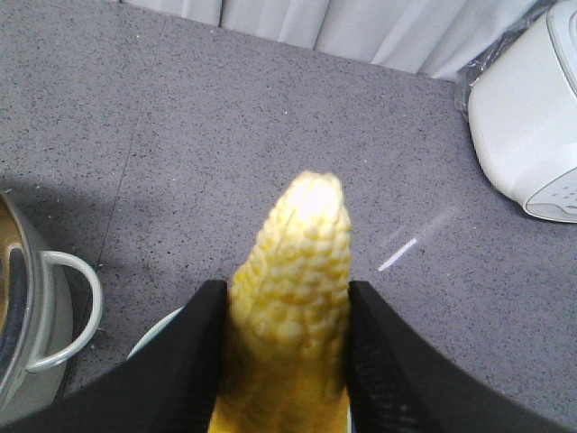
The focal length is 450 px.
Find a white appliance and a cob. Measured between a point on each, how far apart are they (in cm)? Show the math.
White appliance: at (524, 99), depth ≈ 49.5 cm
Cob: at (287, 319), depth ≈ 10.1 cm
Gap across the image ≈ 29.5 cm
Depth gap = 49.5 - 10.1 = 39.4 cm
Straight-line distance = √(gap across the image² + depth gap²) = √(29.5² + 39.4²) = 49.2 cm
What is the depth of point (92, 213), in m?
0.431
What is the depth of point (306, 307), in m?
0.101
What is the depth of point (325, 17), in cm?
56.8
